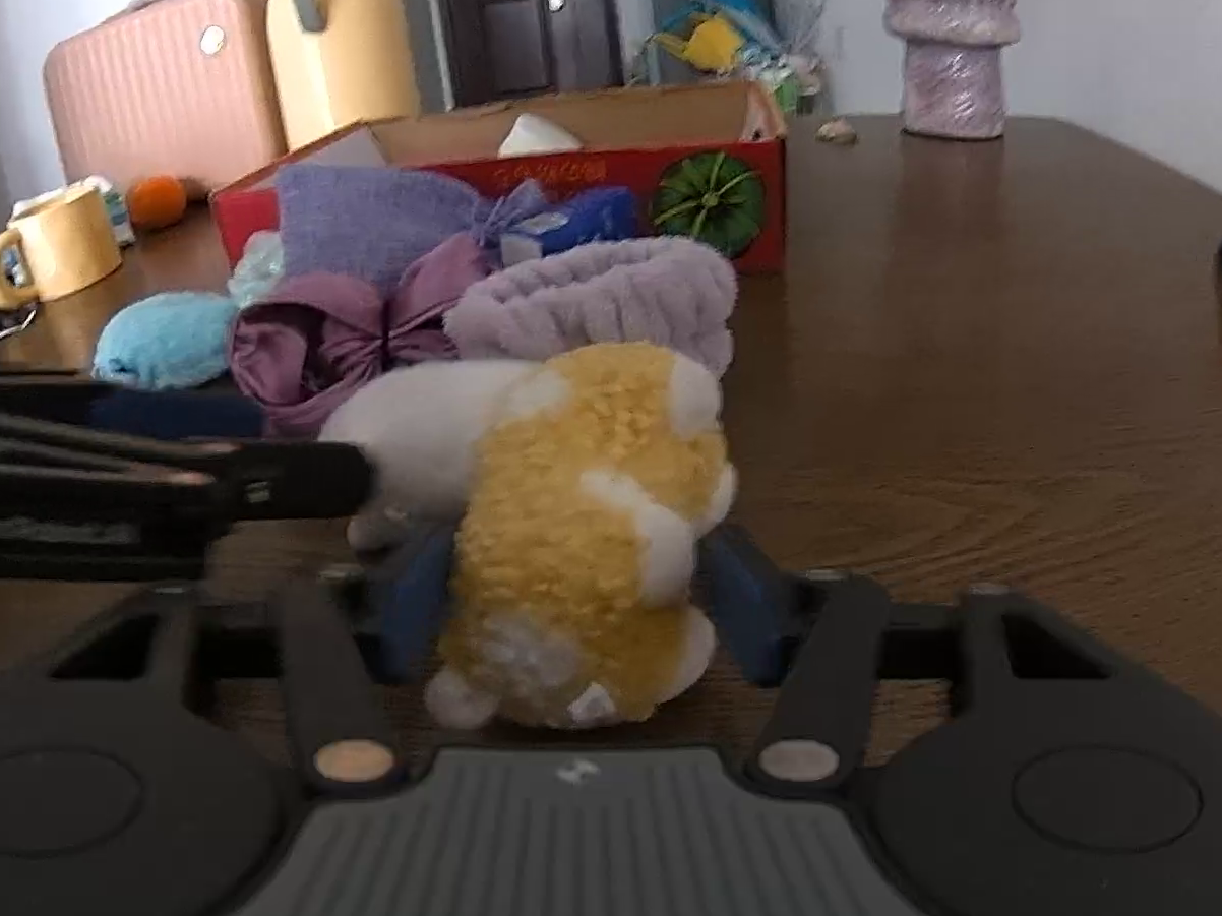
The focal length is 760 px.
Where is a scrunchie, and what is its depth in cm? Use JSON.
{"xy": [655, 290], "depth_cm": 24.8}
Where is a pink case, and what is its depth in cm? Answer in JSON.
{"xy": [169, 87], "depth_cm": 68.8}
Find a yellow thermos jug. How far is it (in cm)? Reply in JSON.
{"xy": [338, 33], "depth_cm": 62.3}
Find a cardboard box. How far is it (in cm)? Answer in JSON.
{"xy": [699, 151], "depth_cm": 35.5}
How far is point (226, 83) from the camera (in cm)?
68.9
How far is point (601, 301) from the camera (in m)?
0.242
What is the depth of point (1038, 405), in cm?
24.5
